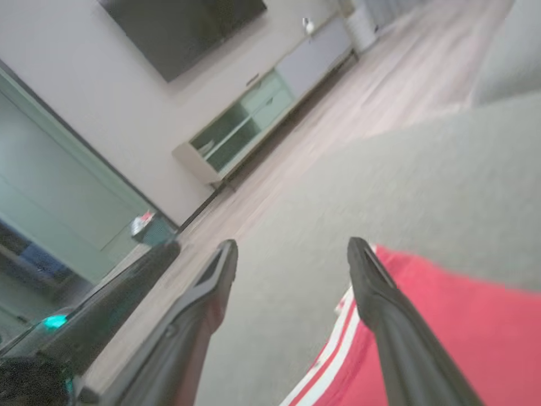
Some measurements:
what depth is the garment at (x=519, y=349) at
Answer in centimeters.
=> I'd estimate 11 cm.
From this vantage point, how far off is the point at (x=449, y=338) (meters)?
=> About 0.14 m.
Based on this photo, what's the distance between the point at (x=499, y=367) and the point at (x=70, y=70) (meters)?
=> Best guess: 2.48 m.
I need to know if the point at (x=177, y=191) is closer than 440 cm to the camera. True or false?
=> true
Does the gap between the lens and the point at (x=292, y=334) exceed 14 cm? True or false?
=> true
